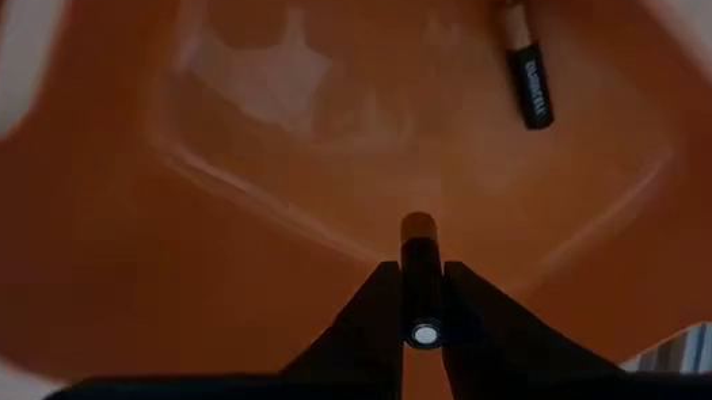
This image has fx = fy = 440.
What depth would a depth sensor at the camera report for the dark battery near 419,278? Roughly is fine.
9 cm
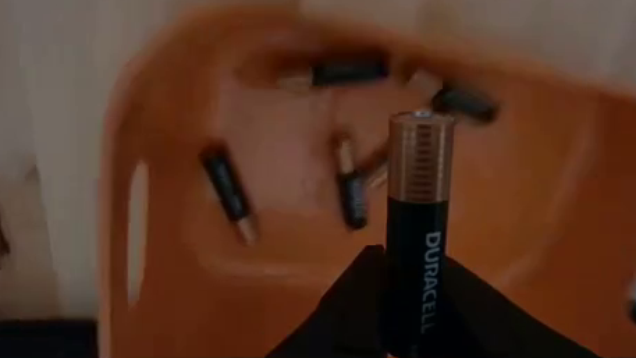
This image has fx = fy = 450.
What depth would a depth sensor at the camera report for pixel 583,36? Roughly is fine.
18 cm
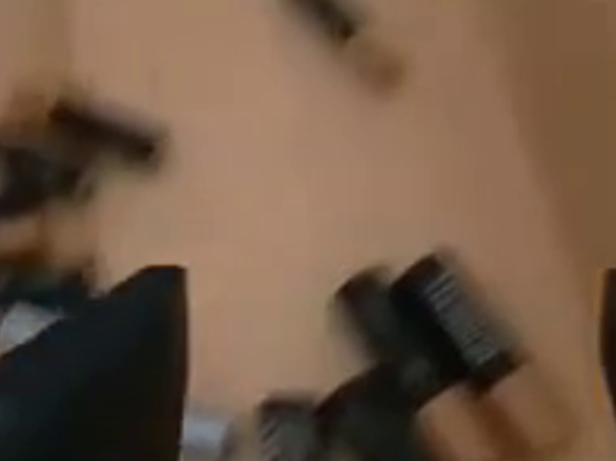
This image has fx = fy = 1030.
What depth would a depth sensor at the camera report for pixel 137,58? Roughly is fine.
27 cm
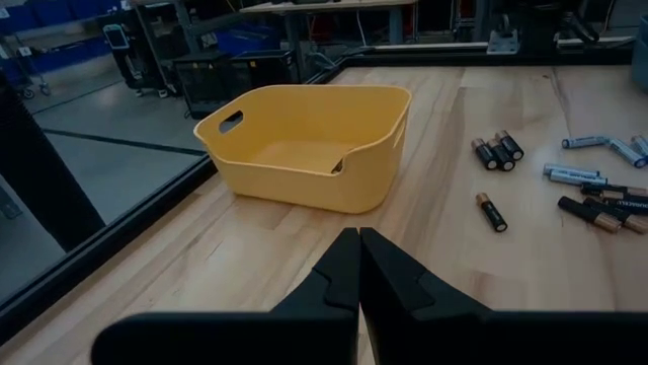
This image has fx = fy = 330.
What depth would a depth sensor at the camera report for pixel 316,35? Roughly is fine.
342 cm
